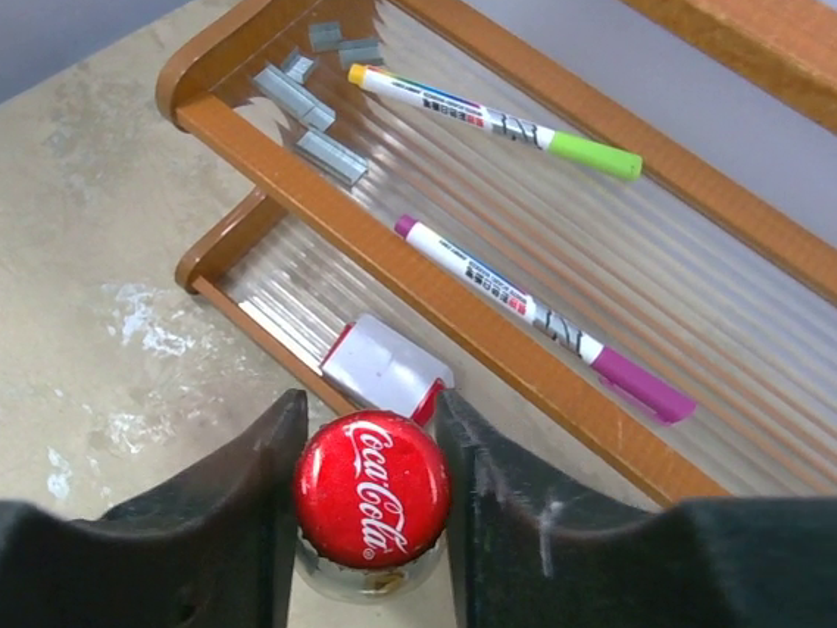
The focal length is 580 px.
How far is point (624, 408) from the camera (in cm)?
23.4
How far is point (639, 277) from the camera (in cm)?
25.3
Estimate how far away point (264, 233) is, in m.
0.42
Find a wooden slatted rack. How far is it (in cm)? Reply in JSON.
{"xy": [381, 265], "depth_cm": 24.5}
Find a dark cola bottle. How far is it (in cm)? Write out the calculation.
Location: (372, 493)
Edge pixels: (296, 506), (449, 506)
Apparent size = 449 - 296 = 153 px
Physical size ≈ 2.6 cm
Depth = focal length × physical size / apparent size = 580 × 2.6 / 153 = 9.9 cm
